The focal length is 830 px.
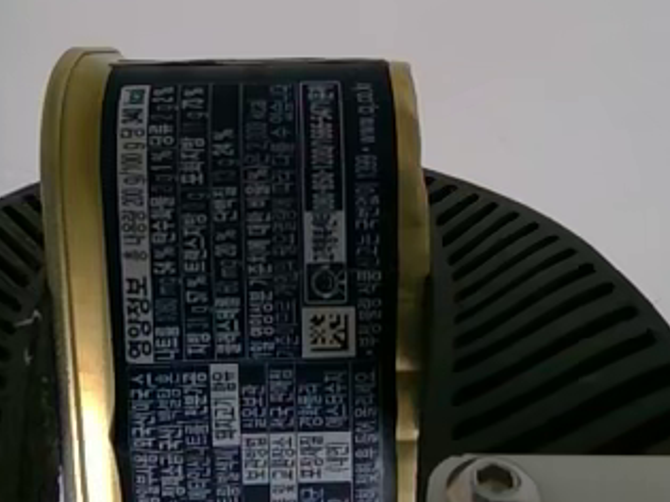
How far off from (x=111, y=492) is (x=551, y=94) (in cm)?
63.8

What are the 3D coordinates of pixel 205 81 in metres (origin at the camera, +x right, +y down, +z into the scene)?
(-0.016, -0.021, 0.102)

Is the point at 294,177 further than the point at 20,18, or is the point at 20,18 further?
the point at 20,18

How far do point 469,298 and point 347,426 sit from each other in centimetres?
2.4

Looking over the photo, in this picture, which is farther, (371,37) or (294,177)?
(371,37)

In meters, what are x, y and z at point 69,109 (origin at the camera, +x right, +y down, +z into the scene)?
(-0.033, -0.017, 0.100)

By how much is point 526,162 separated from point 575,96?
3.44 inches

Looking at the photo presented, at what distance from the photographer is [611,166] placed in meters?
0.716

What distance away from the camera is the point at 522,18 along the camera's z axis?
64.3 cm

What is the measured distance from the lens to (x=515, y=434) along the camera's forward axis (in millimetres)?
83

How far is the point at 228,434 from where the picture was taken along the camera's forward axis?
0.109m

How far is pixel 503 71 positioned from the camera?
0.686 m

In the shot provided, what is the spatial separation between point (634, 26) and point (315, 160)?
586 mm

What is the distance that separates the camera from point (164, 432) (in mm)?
108

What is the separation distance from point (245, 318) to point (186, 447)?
0.061 ft

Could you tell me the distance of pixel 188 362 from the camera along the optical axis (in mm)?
106

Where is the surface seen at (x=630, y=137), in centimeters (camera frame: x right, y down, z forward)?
(24.4, -9.4, 68.6)

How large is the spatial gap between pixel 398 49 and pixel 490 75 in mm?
80

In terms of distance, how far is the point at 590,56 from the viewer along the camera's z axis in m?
0.648

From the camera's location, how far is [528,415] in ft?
0.279
